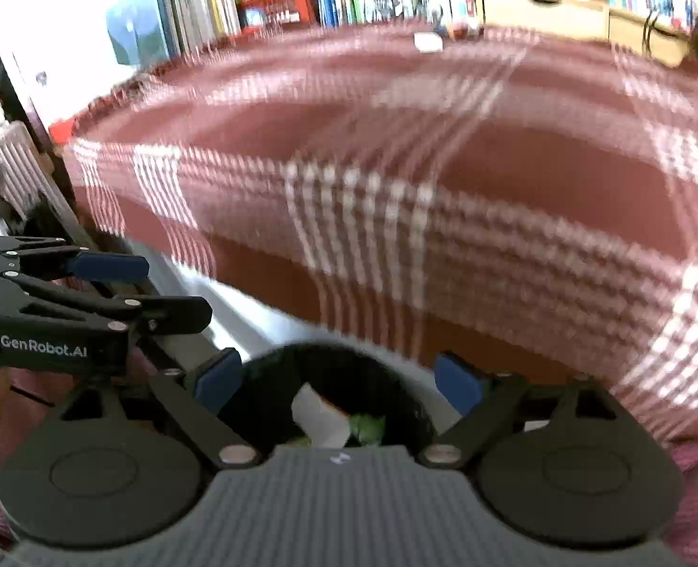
The depth of the surface at [137, 182] is 302 millimetres.
The Euclidean distance from the surface at [137, 182] to the surface at [545, 99] measures 374 millimetres.
The range from the camera to the surface at [590, 163] is 145 millimetres.
The estimated depth of the surface at [97, 187] from the camera is 373 millimetres.
The distance from the surface at [153, 68] to the surface at [590, 163] is 667 millimetres.
